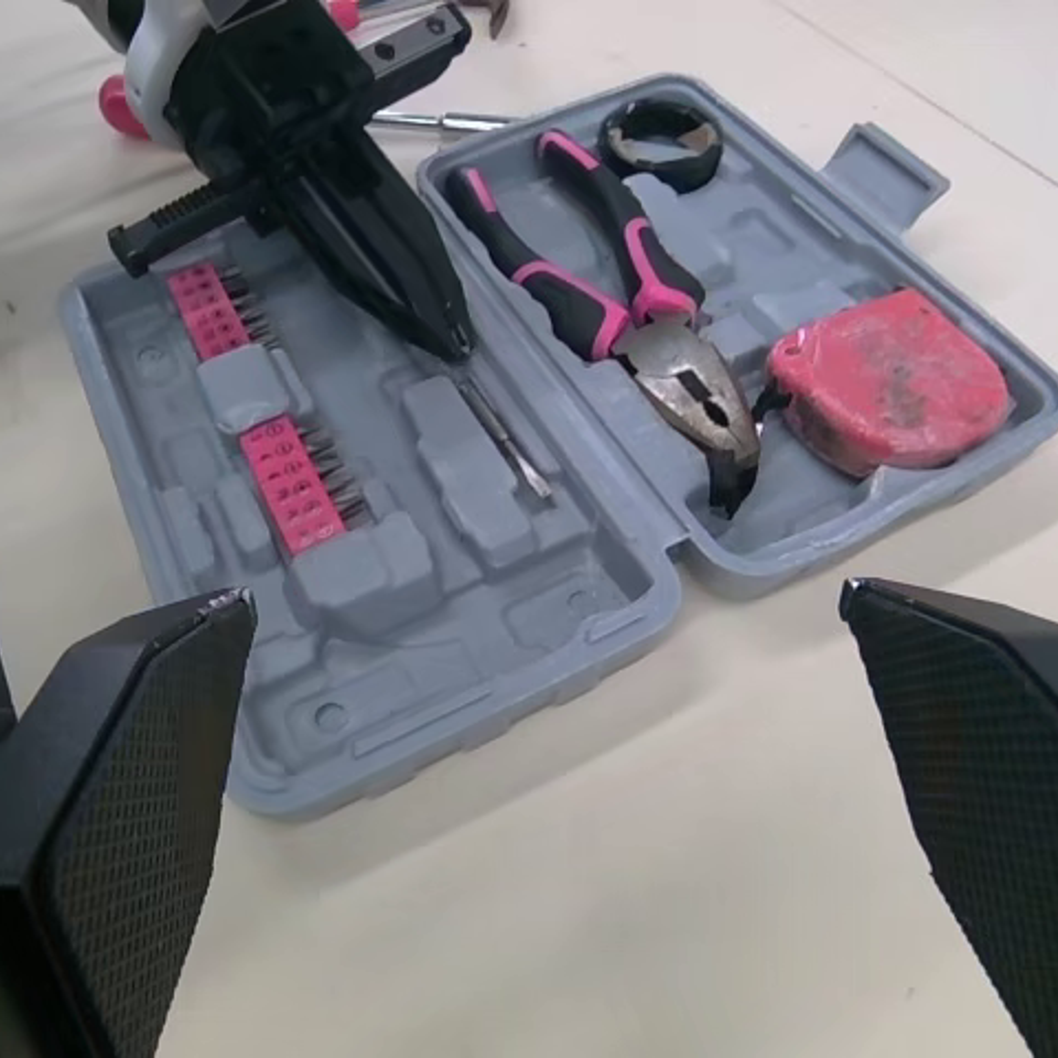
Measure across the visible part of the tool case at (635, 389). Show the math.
True size ~ 24.9 cm
Opposite edges: (145, 564), (942, 280)
Apparent size = sqrt((942 - 145)**2 + (564 - 280)**2) = 846 px
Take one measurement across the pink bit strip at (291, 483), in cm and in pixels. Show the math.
True size ~ 1.6 cm
Opposite edges: (265, 497), (316, 472)
Apparent size = sqrt((316 - 265)**2 + (497 - 472)**2) = 57 px
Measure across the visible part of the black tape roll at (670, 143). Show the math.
True size ~ 4.5 cm
Opposite edges: (602, 124), (719, 158)
Apparent size = sqrt((719 - 602)**2 + (158 - 124)**2) = 122 px
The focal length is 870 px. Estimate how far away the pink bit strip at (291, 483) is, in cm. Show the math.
Depth = focal length * true size / apparent size = 870 * 1.6 / 57 = 24.4 cm
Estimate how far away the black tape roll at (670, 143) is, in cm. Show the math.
Depth = focal length * true size / apparent size = 870 * 4.5 / 122 = 32.1 cm
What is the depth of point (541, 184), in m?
0.320
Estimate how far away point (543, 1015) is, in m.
0.184
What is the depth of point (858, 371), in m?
0.249
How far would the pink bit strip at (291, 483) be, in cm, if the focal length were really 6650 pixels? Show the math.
Depth = focal length * true size / apparent size = 6650 * 1.6 / 57 = 186.7 cm
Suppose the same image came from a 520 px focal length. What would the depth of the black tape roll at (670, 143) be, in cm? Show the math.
Depth = focal length * true size / apparent size = 520 * 4.5 / 122 = 19.2 cm
